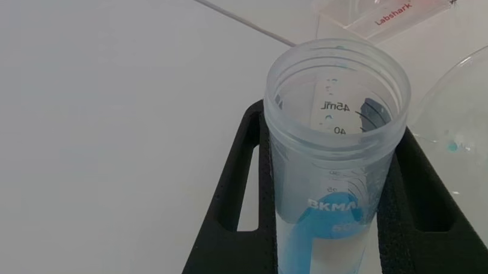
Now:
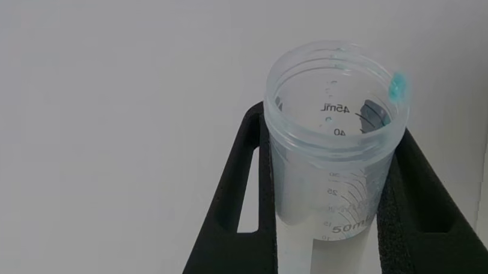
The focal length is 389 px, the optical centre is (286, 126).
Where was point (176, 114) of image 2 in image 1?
out of view
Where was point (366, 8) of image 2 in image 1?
[193, 76]
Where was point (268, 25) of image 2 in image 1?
[87, 79]
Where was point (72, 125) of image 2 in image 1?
out of view
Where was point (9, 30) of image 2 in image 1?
out of view
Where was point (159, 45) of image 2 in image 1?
out of view
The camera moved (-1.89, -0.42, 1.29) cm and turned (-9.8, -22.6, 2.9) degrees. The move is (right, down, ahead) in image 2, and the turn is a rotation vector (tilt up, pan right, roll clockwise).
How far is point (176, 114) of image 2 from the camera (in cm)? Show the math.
Match in image 1: out of view, so can't triangulate
Estimated depth: about 31.7 cm
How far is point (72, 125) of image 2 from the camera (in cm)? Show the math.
Match in image 1: out of view, so can't triangulate
Estimated depth: about 30.9 cm
